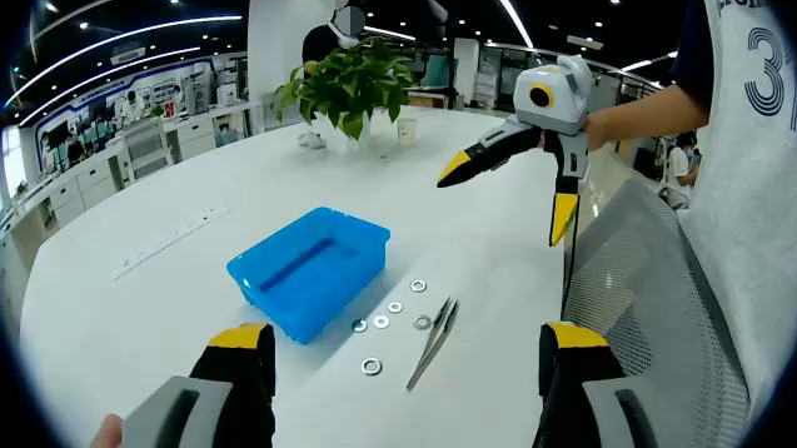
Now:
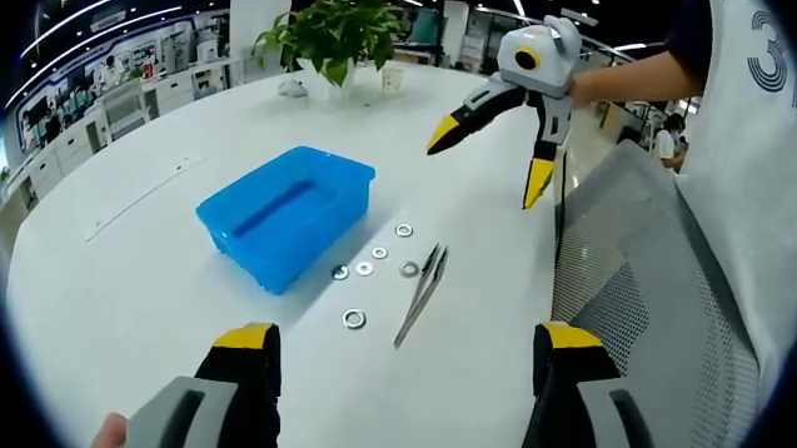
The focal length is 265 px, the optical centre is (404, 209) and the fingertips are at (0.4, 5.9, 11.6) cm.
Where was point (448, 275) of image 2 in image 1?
[458, 327]
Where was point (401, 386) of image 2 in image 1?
[415, 428]
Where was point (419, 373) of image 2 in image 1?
[432, 416]
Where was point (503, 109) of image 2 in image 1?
[518, 151]
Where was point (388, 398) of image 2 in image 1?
[403, 439]
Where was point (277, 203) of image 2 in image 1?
[301, 260]
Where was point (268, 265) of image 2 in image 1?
[294, 318]
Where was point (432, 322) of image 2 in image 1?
[444, 368]
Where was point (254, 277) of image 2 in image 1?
[282, 328]
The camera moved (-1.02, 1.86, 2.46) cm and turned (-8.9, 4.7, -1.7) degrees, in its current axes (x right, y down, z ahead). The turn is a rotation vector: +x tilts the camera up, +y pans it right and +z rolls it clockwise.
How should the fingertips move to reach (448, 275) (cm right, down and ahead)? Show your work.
In image 1: (458, 327)
Lens distortion: too large to triangulate
Estimated depth ~ 24.8 cm
Right of the camera ~ 4.3 cm
Down from the camera ~ 6.5 cm
From the fingertips = (right, down, depth) - fingertips = (4.3, 6.5, 24.8) - (0.4, 5.9, 11.6) = (3.9, 0.6, 13.2) cm
Between the fingers? no
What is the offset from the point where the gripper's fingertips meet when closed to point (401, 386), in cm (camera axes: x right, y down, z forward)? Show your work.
In image 1: (415, 428)
Lens distortion: too large to triangulate
Estimated depth ~ 15.9 cm
Right of the camera ~ -0.2 cm
Down from the camera ~ 12.7 cm
From the fingertips = (right, down, depth) - fingertips = (-0.2, 12.7, 15.9) - (0.4, 5.9, 11.6) = (-0.6, 6.8, 4.3) cm
Between the fingers? no
